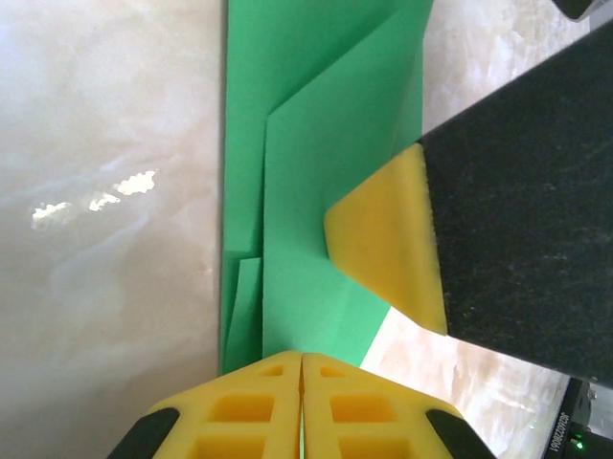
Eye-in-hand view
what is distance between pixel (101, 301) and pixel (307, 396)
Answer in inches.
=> 1.7 in.
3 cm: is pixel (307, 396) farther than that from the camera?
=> Yes.
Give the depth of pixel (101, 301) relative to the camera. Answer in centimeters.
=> 7.3 cm.
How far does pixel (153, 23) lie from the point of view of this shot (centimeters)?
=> 7.8 cm.
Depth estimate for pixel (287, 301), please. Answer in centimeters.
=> 10.5 cm.
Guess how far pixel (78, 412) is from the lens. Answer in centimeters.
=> 7.1 cm.
